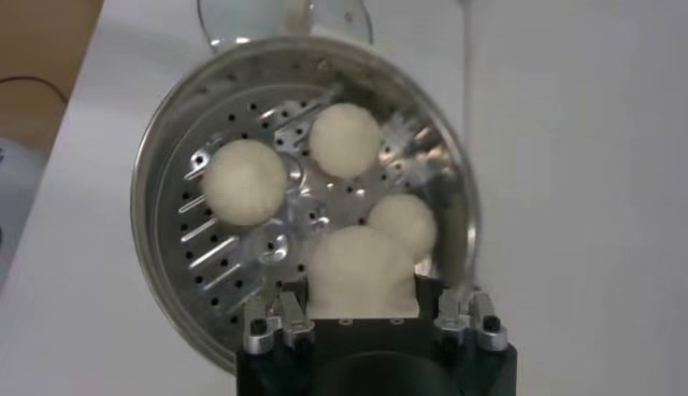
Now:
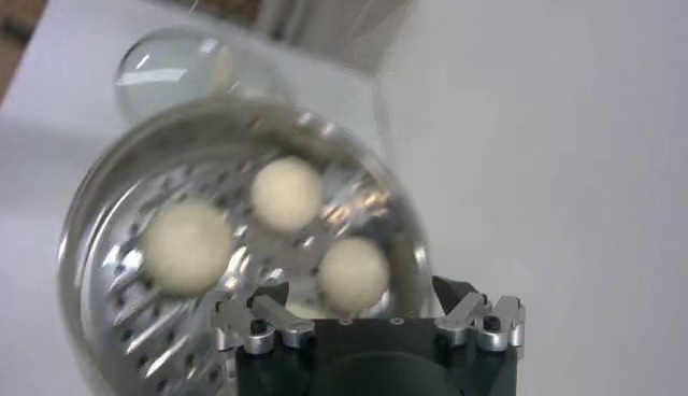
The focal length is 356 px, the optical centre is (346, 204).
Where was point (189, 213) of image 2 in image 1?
[248, 153]
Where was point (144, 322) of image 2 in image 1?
[203, 246]
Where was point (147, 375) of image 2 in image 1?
[203, 290]
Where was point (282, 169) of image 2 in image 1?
[342, 116]
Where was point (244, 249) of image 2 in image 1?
[298, 190]
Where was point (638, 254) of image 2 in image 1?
out of view
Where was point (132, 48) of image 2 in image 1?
out of view
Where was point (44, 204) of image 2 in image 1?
[132, 119]
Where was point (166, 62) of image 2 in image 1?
out of view
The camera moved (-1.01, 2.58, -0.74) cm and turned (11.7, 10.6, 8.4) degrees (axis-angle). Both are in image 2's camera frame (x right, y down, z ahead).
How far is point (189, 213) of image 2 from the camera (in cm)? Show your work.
Match in image 1: (248, 153)
Lens distortion: small
Without the rotation = (248, 153) rotated by (-11.7, -10.6, -8.4) degrees = (172, 246)
Parallax in y = 246 - 213 = 33 px
Pixels from centre = 246 - 204 = 42 px
Depth = (focal length · move down - pixels from centre · move ahead) / parallax = (356 · 2.58 - 42 · (-0.74)) / 33 = (918.48 - (-31.08)) / 33 = 949.56 / 33 = 28.8 cm
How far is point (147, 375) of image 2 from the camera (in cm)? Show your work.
Match in image 1: (203, 290)
Lens distortion: small
Without the rotation = (203, 290) rotated by (-11.7, -10.6, -8.4) degrees = (126, 416)
Parallax in y = 416 - 375 = 41 px
Pixels from centre = 416 - 204 = 212 px
Depth = (focal length · move down - pixels from centre · move ahead) / parallax = (356 · 2.58 - 212 · (-0.74)) / 41 = (918.48 - (-156.88)) / 41 = 1075.36 / 41 = 26.2 cm
